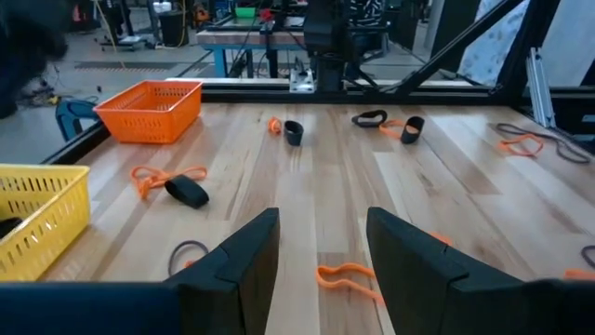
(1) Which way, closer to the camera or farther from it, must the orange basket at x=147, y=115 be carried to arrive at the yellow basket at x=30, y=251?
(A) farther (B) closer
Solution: B
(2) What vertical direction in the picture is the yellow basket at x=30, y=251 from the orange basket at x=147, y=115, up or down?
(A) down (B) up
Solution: A
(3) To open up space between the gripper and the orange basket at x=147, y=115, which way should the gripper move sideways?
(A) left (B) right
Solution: B
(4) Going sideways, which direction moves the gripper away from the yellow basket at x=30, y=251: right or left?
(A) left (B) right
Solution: B
